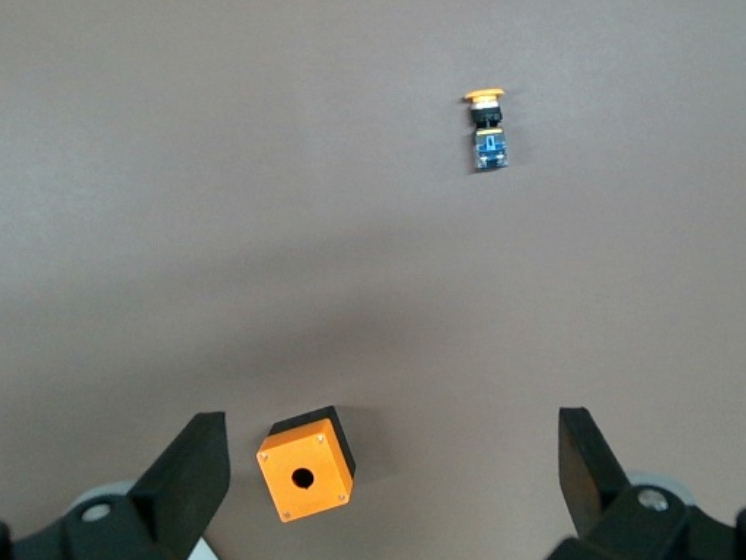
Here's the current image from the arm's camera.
[request] How far must I push the gripper forward so the fingertips line up with the orange box @ <305, 457>?
[reply] 36.4 cm
[request] How far do I shift left or right to line up with the orange box @ <305, 457>?
[reply] left by 10.8 cm
[request] End effector frame, image vertical: up or down toward the orange box @ <305, 457>?
[reply] down
